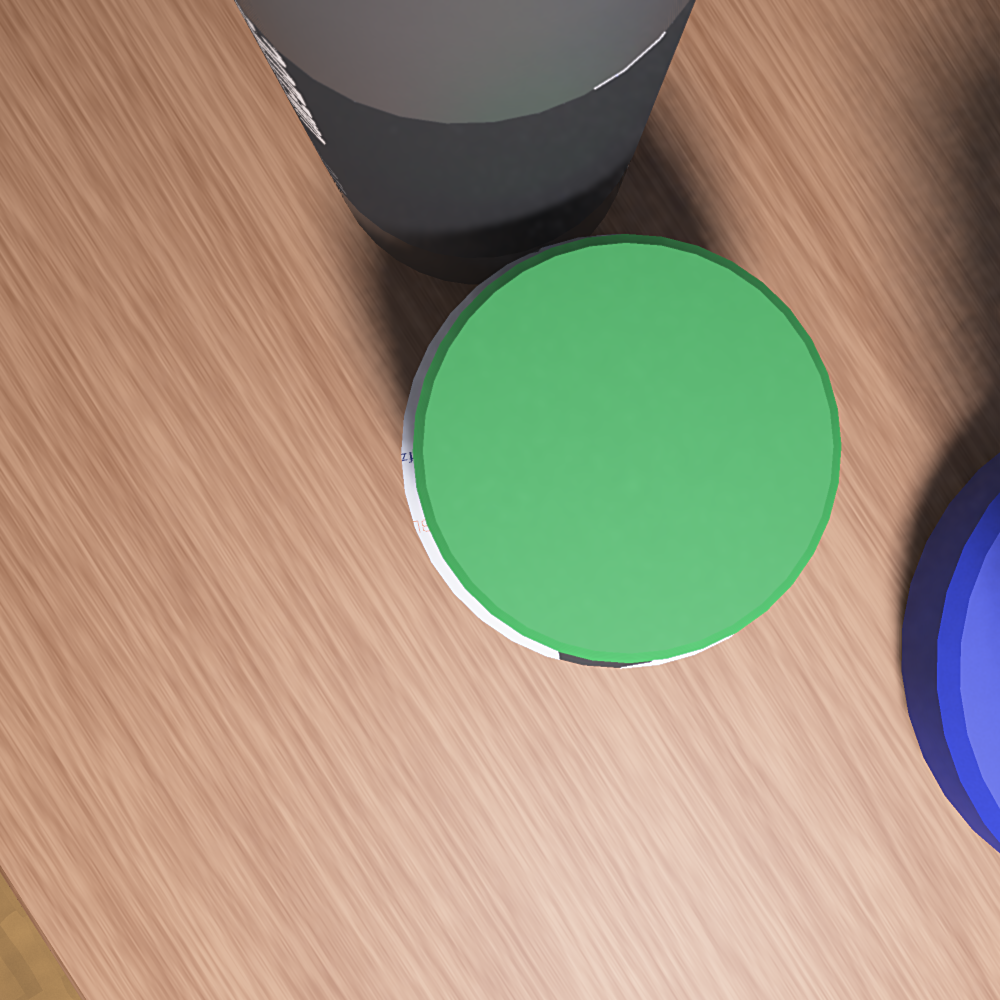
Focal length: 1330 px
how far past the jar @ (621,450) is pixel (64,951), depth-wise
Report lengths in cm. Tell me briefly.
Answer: 9.7 cm behind.
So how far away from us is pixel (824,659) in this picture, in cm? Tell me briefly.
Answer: About 33.8 cm.
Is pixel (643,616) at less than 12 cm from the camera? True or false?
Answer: False
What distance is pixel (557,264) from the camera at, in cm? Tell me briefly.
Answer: Approximately 24.2 cm.
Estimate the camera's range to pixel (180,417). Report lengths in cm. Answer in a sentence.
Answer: The camera is 33.7 cm from pixel (180,417).
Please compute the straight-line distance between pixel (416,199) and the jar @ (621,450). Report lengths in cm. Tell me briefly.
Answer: About 5.9 cm apart.
